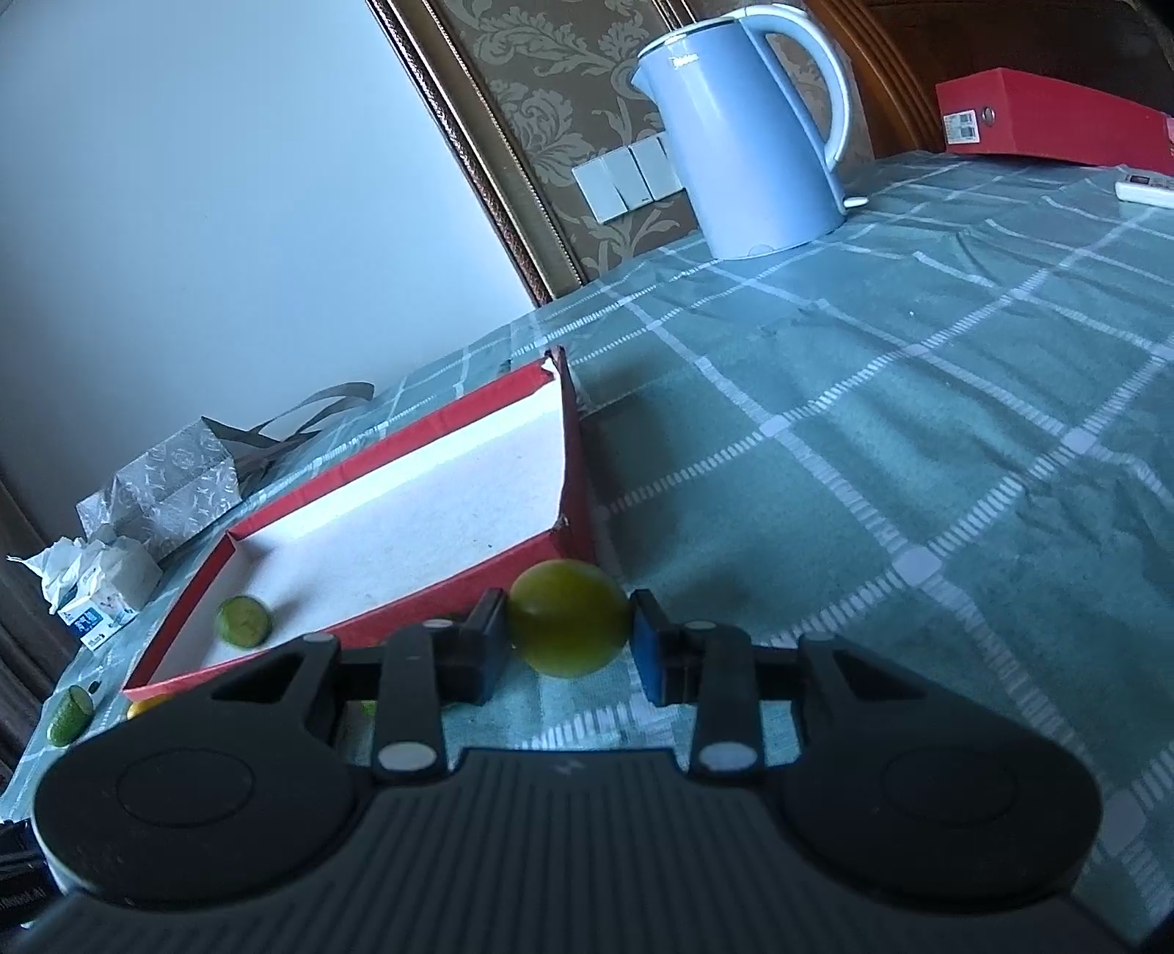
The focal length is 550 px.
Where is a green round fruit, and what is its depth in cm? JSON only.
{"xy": [569, 616], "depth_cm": 12.4}
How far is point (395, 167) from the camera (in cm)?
67.8
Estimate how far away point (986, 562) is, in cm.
12.4
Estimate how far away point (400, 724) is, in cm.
6.3
